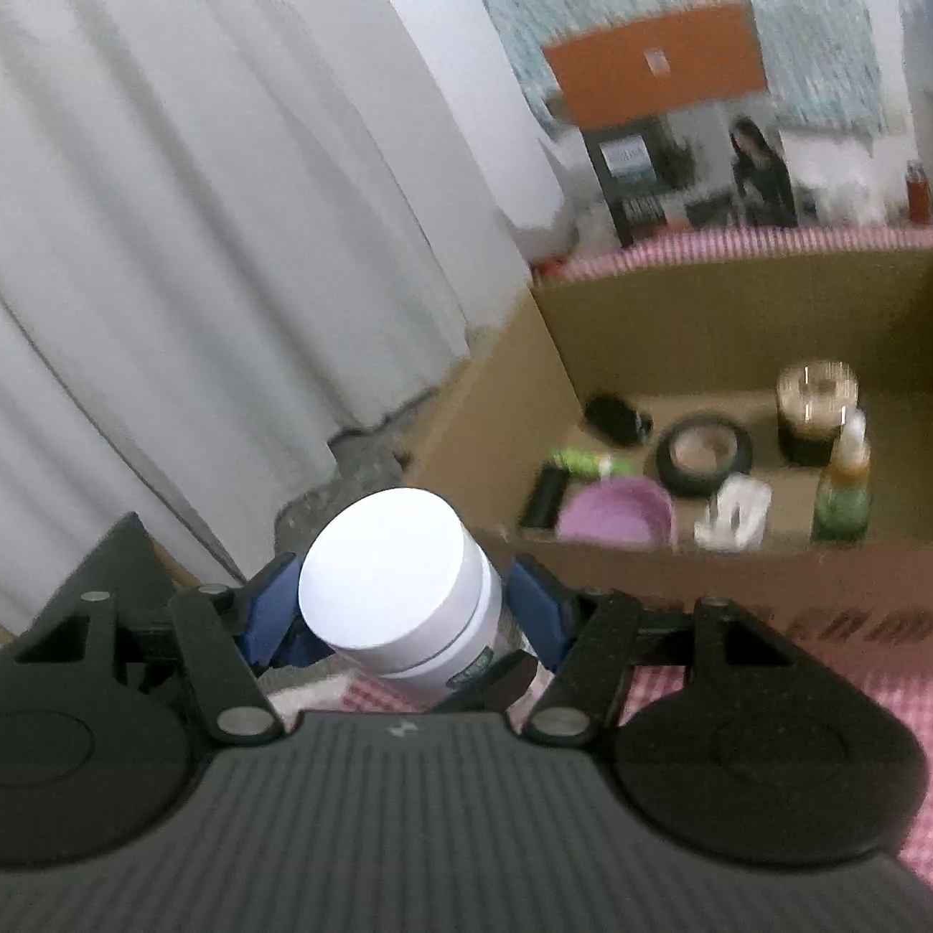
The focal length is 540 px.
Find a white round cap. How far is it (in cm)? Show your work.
Location: (393, 578)
Edge pixels: (328, 644), (457, 516)
Span in pixels = sqrt((457 - 328)^2 + (644 - 516)^2) = 182 px
Actual span ≈ 4.1 cm
Distance = focal length * actual span / span in pixels = 540 * 4.1 / 182 = 12.2 cm
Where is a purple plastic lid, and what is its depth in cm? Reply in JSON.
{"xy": [624, 509], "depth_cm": 30.5}
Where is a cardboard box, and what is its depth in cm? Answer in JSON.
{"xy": [708, 335], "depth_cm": 32.8}
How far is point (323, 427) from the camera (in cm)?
145.8
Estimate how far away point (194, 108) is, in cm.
99.7
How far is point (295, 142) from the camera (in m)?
1.194
